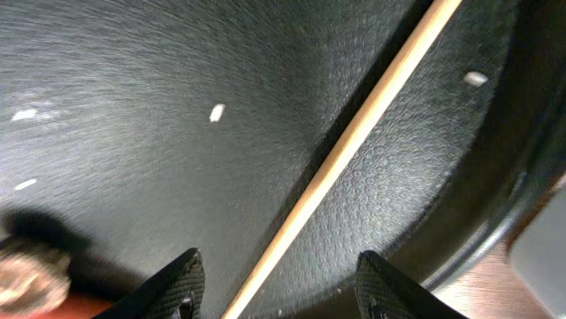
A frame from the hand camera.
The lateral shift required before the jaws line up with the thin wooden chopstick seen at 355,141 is 2.8 cm right.
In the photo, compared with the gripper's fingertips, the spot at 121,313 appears lower.
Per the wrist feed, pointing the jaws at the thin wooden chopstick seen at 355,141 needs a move up.
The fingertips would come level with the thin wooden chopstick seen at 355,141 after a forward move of 3.0 cm.
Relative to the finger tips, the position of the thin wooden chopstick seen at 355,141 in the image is higher.
